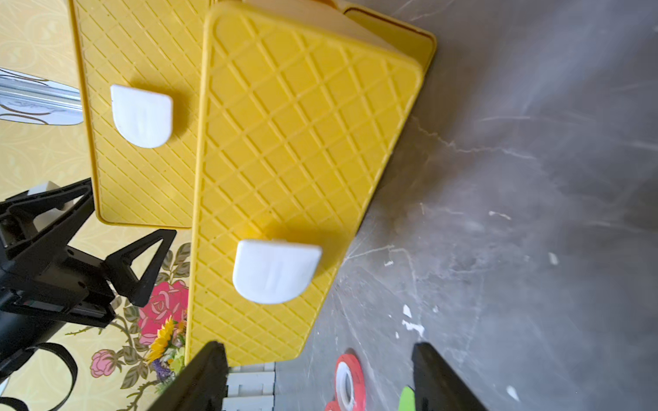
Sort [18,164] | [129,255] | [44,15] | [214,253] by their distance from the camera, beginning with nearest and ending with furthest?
[214,253], [129,255], [44,15], [18,164]

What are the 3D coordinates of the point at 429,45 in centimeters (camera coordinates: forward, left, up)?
(20.4, -6.9, 10.4)

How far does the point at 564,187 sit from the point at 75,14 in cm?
25.9

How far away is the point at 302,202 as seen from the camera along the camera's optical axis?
0.119 metres

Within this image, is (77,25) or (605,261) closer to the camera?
(605,261)

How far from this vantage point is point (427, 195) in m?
0.208

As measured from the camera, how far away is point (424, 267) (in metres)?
0.203

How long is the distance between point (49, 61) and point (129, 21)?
0.633m

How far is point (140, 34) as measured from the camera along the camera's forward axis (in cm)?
16.3

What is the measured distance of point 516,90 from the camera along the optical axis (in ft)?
0.505

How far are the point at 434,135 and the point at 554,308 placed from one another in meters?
0.116

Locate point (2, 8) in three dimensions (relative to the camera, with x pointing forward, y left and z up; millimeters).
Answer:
(472, 582, 326)

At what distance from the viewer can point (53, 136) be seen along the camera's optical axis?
64.3 centimetres

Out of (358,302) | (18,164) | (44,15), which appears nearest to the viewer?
(358,302)

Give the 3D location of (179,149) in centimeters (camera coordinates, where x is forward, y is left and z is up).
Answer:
(20.8, 11.0, 3.9)

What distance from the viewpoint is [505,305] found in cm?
15.0

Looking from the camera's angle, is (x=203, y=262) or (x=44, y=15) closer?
(x=203, y=262)

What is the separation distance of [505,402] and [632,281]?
0.245 ft

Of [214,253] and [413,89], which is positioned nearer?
[413,89]

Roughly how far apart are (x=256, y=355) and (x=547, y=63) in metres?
0.211

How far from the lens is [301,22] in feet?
0.271

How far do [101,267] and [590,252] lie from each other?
1.266ft

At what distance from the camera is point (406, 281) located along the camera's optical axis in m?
0.219
